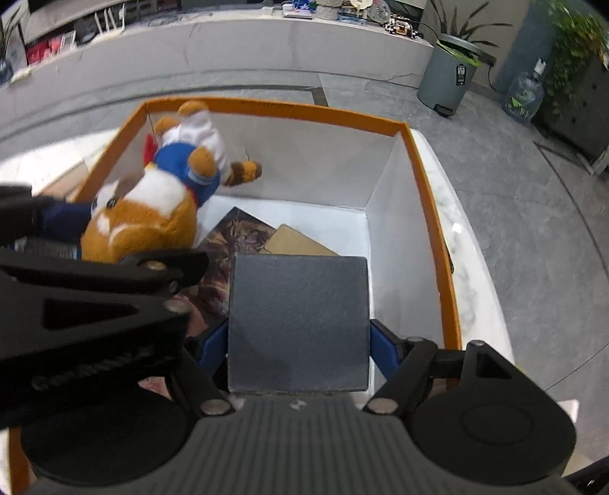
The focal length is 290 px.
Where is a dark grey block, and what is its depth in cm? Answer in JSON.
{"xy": [299, 324], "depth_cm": 12.0}
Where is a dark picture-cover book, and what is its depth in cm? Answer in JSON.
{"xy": [236, 243], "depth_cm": 22.2}
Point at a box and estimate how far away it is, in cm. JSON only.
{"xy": [304, 110], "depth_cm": 18.8}
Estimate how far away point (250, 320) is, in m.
0.119
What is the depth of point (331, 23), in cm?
102.2
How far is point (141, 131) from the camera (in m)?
0.183
